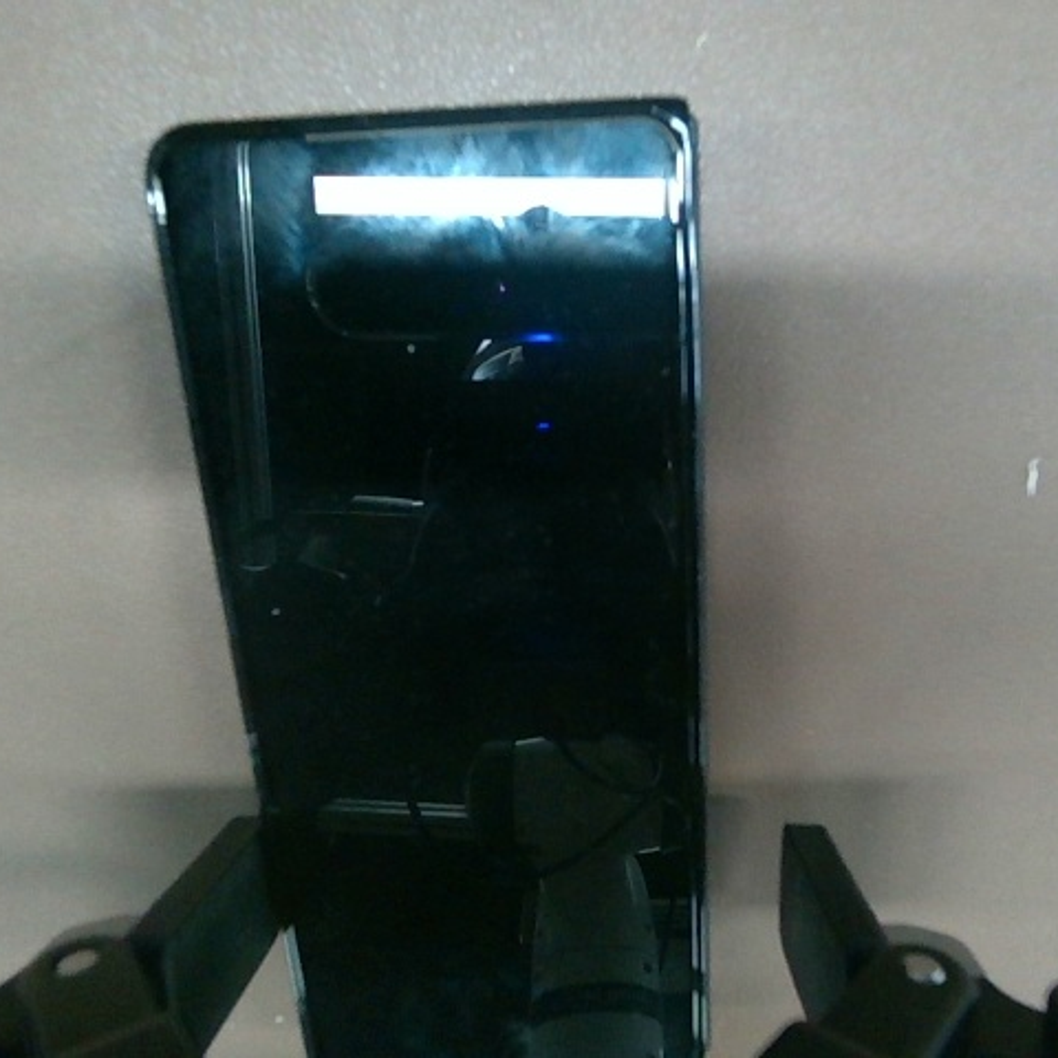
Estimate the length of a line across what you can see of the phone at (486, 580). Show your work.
Actual span ≈ 7.1 cm
Edges: (220, 585), (698, 577)
Span in pixels = √((698 − 220)² + (585 − 577)²) = 478 px
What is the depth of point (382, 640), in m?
0.129
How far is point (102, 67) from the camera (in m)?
0.112
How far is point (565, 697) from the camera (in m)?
0.131
